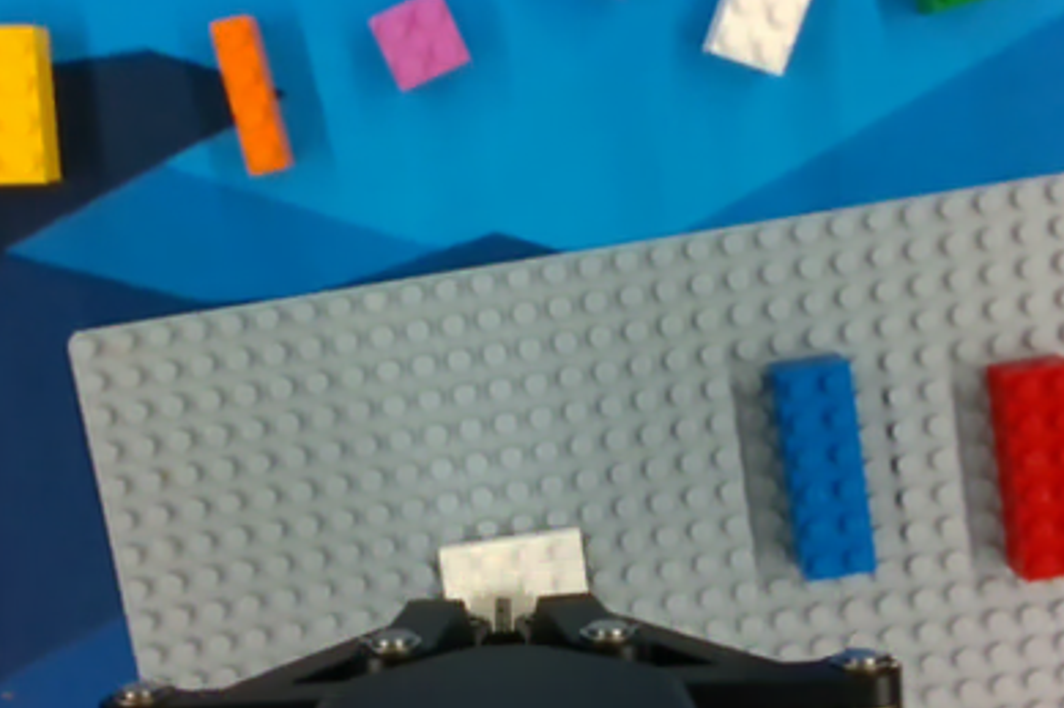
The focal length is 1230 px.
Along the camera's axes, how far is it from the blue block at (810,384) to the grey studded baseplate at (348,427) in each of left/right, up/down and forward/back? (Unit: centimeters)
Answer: 10.2 centimetres to the left, 1.1 centimetres down and 1.2 centimetres forward.
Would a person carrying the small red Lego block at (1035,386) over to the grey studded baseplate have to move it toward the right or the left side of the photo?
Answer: Left.
